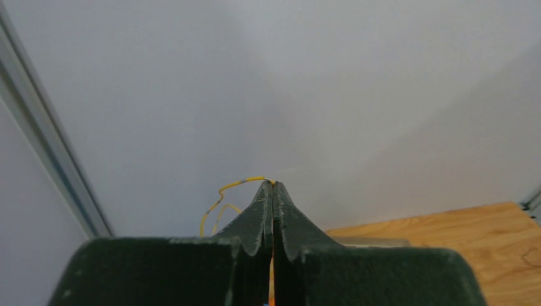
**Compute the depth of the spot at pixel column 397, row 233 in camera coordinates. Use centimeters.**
73.2 cm

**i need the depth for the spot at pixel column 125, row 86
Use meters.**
0.358 m

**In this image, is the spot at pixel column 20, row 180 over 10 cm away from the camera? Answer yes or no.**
yes

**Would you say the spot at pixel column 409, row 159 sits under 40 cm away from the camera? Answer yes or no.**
no

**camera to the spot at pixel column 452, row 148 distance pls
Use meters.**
0.613 m

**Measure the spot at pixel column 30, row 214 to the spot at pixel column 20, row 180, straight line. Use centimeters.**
4.6 cm

